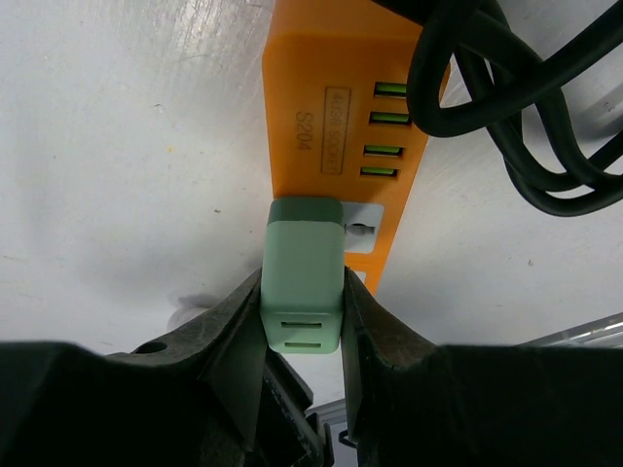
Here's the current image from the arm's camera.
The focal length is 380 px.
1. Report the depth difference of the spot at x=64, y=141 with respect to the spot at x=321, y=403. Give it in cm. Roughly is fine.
-40
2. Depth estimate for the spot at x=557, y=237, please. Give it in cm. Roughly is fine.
20
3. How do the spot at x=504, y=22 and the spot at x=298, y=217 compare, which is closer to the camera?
spot at x=504, y=22
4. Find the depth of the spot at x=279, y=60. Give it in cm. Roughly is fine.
9
